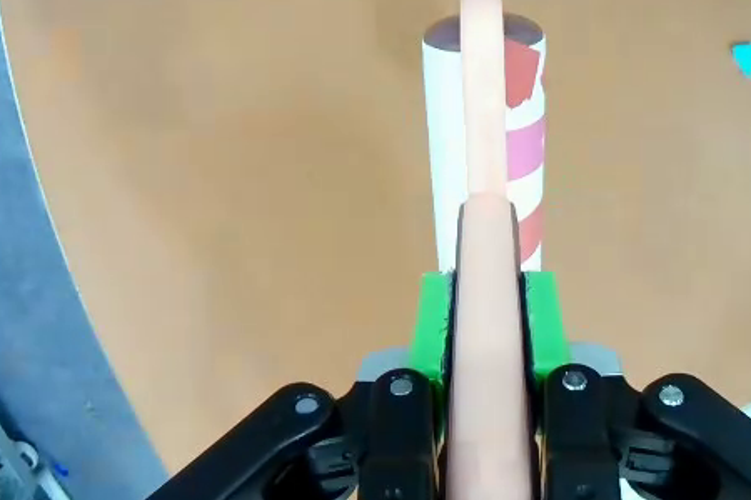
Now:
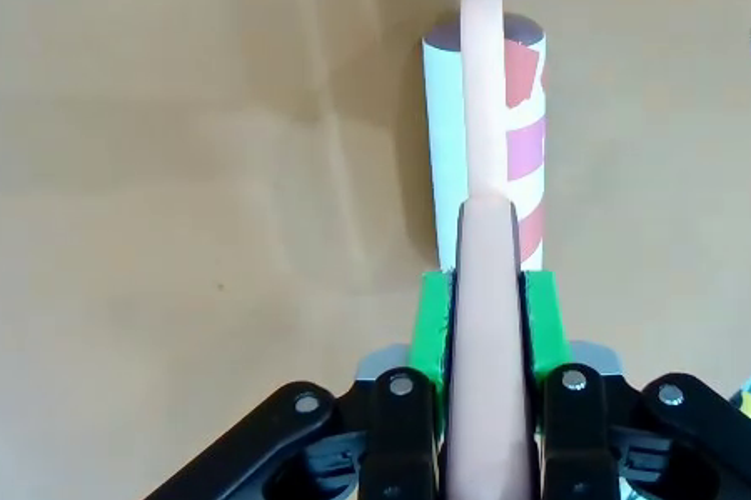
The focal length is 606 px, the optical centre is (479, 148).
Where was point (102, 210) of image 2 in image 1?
[250, 121]
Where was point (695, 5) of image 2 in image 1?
[660, 23]
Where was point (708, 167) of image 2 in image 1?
[694, 153]
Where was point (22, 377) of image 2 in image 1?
[186, 214]
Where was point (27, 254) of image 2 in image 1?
[205, 140]
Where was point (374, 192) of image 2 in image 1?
[407, 131]
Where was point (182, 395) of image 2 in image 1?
[280, 244]
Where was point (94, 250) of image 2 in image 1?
[242, 143]
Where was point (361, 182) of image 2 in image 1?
[399, 123]
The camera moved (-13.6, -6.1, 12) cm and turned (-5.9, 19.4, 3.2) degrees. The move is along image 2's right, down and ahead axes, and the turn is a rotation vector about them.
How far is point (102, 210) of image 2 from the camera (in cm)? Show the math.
In image 1: (250, 121)
Lens distortion: too large to triangulate
Depth by eye ≈ 17.4 cm
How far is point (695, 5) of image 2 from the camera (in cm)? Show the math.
In image 1: (660, 23)
Lens distortion: too large to triangulate
Depth by eye ≈ 30.4 cm
